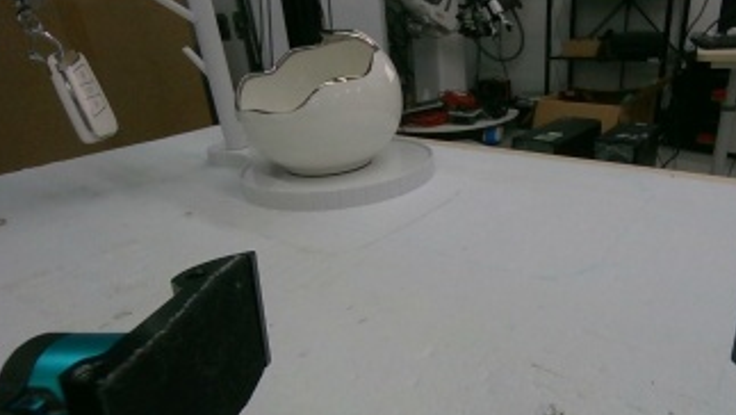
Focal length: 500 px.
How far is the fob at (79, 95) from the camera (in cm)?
37.5
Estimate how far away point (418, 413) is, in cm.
17.5
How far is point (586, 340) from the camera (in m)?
0.206
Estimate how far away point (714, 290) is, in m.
0.233
